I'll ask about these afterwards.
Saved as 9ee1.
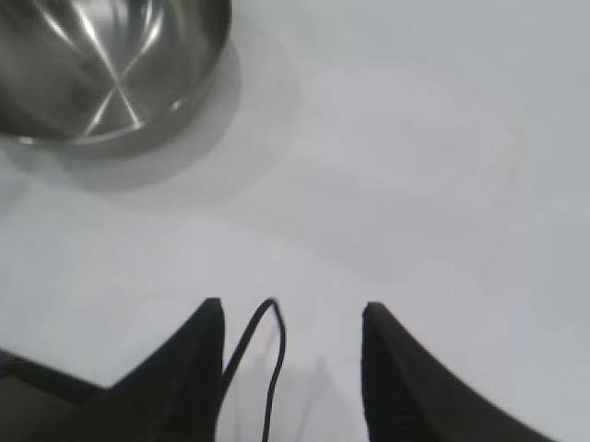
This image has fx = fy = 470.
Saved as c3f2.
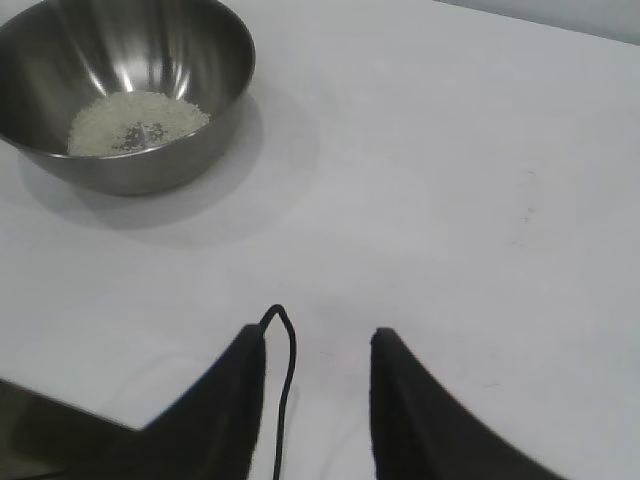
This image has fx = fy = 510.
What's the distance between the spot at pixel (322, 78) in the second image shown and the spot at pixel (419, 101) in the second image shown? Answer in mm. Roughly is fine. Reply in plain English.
The distance is about 86 mm.
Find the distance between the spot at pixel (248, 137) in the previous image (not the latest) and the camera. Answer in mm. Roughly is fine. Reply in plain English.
Somewhere near 368 mm.
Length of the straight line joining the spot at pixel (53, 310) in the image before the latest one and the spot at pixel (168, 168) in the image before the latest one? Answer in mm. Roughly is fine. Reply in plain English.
My estimate is 124 mm.
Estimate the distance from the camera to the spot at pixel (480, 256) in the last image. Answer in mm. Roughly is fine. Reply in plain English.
The camera is 349 mm from the spot at pixel (480, 256) in the last image.
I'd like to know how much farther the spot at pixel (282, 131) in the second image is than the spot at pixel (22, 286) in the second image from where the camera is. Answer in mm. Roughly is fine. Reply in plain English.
About 79 mm further away.
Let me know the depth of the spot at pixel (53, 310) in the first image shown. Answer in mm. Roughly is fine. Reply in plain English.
The spot at pixel (53, 310) in the first image shown sits about 315 mm away.
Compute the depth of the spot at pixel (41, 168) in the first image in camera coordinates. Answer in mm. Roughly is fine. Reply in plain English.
About 353 mm from the camera.
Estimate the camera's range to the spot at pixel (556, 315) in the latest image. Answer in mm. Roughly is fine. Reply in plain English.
The spot at pixel (556, 315) in the latest image sits about 325 mm away.
